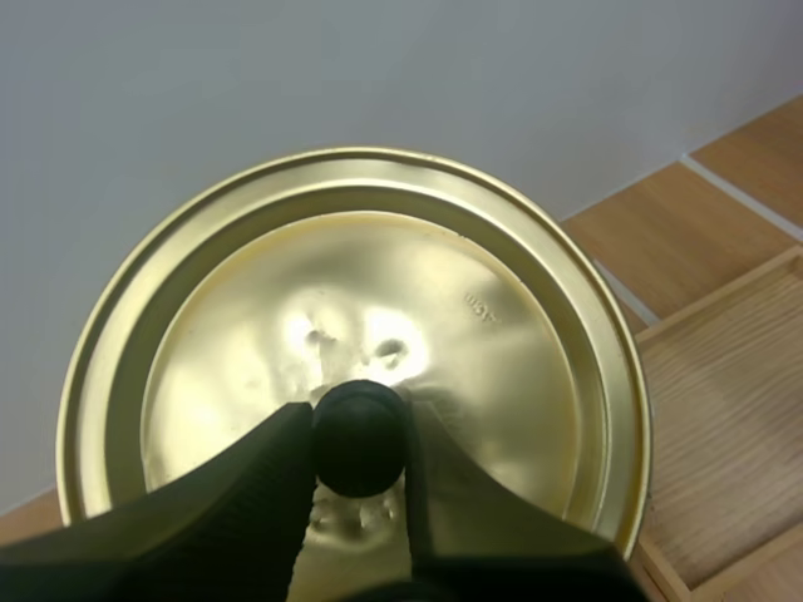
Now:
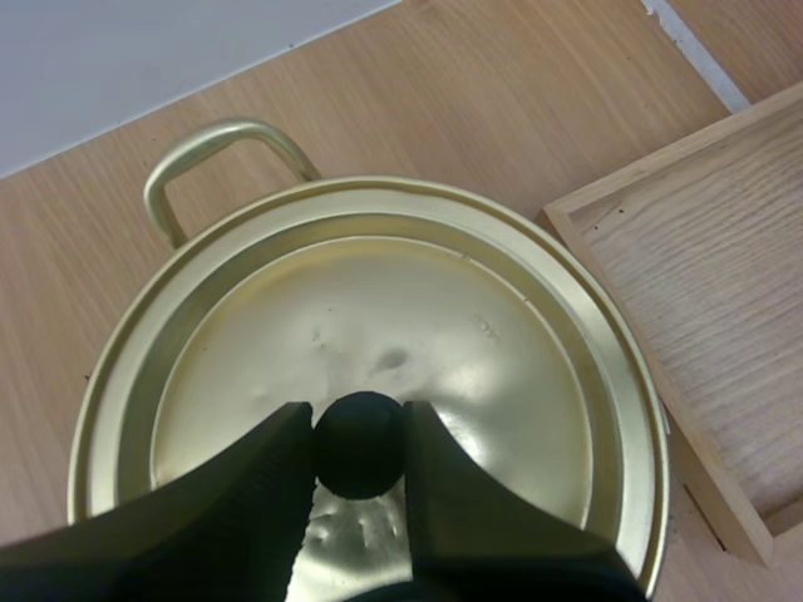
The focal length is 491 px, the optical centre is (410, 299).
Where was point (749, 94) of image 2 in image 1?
[659, 316]
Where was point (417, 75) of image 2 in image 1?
hidden
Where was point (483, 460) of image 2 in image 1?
hidden
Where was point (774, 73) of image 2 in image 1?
[673, 303]
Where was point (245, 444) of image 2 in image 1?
on the gripper
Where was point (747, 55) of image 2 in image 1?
[655, 294]
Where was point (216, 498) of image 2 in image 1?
on the gripper
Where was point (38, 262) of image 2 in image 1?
hidden
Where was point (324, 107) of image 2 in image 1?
hidden
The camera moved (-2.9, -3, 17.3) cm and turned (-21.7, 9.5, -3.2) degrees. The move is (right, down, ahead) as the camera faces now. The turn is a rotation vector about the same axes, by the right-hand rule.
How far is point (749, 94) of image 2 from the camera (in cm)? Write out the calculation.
In image 1: (659, 316)
Lens distortion: small
Without the rotation = (659, 316) rotated by (21.7, -9.5, 3.2) degrees = (577, 140)
Shift in x = 577 - 749 = -172 px
Pixels from centre = 577 - 410 = 167 px
Depth = (focal length * move right - pixels from centre * move ahead) / shift = (491 * (-2.9) - 167 * 17.3) / (-172) = (-1423.9 - 2889.1) / (-172) = -4313 / (-172) = 25.1 cm
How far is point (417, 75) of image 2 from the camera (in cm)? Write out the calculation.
In image 1: hidden, so can't triangulate
Estimated depth ~ 25.6 cm
